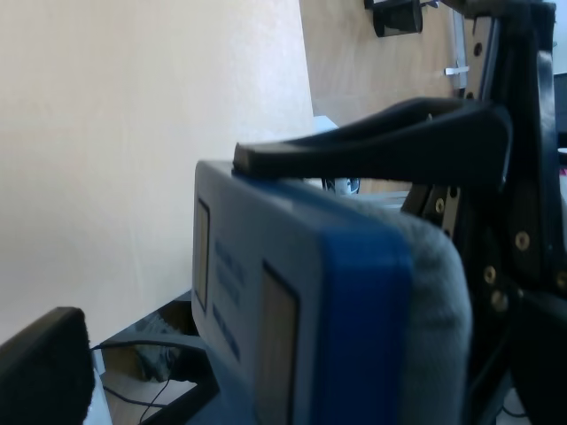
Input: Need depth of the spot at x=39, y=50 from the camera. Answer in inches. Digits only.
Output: 17.0
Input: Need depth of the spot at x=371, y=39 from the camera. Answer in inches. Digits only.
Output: 146.2
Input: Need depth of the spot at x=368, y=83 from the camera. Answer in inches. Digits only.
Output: 142.8
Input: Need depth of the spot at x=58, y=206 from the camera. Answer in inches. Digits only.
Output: 17.4
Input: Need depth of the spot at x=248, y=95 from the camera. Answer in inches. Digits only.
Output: 27.9
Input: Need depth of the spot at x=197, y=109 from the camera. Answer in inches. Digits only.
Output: 24.1
